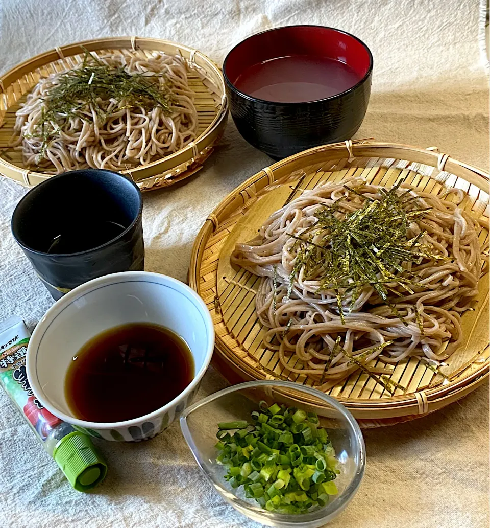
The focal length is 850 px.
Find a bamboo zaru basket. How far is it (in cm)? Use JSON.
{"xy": [242, 283], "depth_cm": 59.9}
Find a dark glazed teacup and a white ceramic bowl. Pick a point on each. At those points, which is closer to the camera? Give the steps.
Dark glazed teacup: at (80, 228), depth ≈ 59.0 cm
White ceramic bowl: at (105, 316), depth ≈ 53.3 cm
Compare the depths: 53.3 < 59.0
Closer to the camera: white ceramic bowl
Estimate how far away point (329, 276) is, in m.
0.556
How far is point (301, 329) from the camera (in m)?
0.554
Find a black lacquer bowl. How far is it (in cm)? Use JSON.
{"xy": [298, 116], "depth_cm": 64.1}
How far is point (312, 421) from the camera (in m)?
0.497
